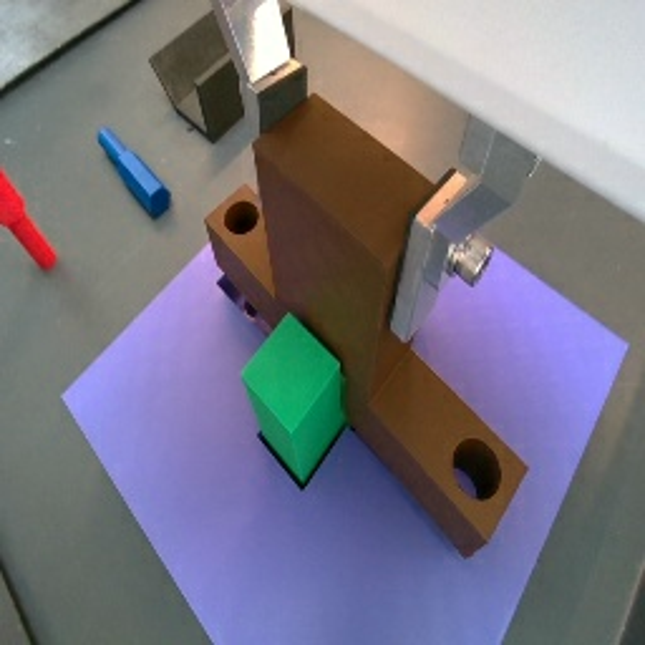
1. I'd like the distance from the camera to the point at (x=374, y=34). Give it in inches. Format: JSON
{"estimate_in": 3.0}
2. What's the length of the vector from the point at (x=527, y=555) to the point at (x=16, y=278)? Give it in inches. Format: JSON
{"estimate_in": 15.7}
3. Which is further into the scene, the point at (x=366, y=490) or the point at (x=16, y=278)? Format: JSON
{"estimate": "point at (x=16, y=278)"}
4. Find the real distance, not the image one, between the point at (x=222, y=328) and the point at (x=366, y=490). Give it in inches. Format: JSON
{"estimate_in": 4.3}
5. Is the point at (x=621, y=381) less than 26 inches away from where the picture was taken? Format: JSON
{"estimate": true}
